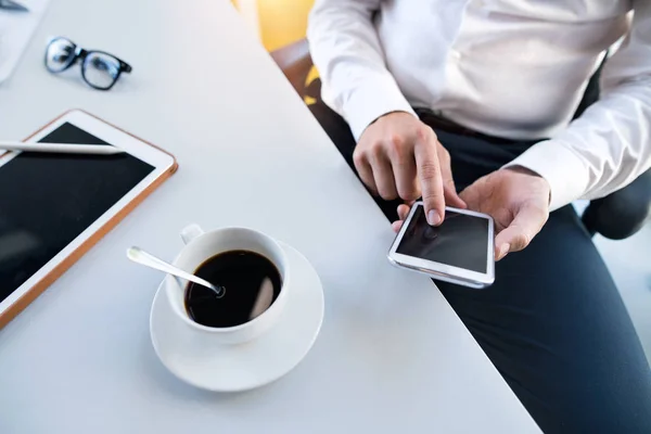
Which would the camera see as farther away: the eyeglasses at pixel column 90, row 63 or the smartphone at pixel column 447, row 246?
eyeglasses
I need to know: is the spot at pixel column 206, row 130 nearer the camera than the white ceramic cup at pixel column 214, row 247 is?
no
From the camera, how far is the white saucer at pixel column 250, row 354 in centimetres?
45.8
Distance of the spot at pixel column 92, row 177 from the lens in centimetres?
57.5
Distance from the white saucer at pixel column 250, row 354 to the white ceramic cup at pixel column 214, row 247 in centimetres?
10.0
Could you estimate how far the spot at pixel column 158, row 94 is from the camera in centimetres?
68.2
